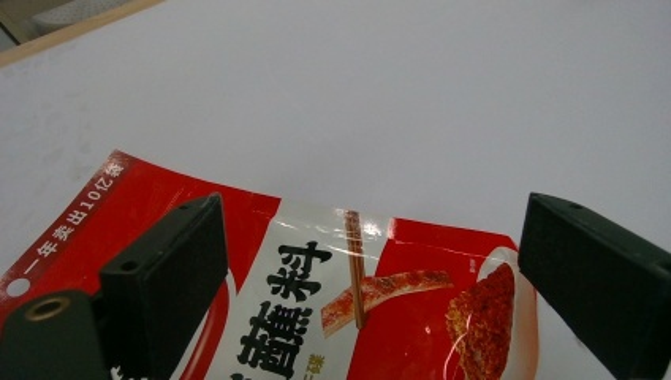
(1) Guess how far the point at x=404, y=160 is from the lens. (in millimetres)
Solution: The point at x=404, y=160 appears at a camera distance of 193 millimetres.
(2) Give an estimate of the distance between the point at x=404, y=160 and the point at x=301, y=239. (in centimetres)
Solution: The actual distance between the point at x=404, y=160 and the point at x=301, y=239 is close to 7.5 centimetres.
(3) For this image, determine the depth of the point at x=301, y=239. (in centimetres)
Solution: The estimated depth of the point at x=301, y=239 from the camera is 15.9 centimetres.
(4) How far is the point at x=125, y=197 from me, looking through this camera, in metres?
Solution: From the lens, the point at x=125, y=197 is about 0.180 metres away.
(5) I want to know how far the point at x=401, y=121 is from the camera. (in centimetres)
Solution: Seen from the camera, the point at x=401, y=121 lies at a depth of 21.2 centimetres.
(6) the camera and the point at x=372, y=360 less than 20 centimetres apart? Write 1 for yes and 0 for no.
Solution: 1
